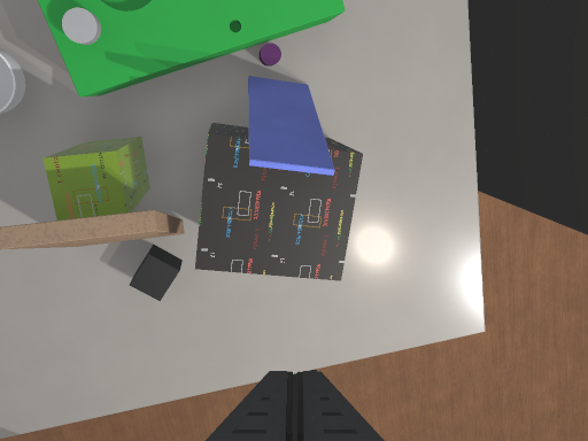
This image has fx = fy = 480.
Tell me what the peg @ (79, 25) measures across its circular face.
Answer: 2.4cm
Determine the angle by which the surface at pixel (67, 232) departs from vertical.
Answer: 72 deg
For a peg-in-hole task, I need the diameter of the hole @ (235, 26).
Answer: 0.9cm
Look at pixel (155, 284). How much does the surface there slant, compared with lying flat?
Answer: 0 deg
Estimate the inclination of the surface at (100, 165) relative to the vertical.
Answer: 90 deg
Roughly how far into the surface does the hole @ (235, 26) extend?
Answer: 1.5cm
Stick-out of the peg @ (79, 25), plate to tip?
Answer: 1.2cm
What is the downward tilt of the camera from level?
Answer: 73 deg
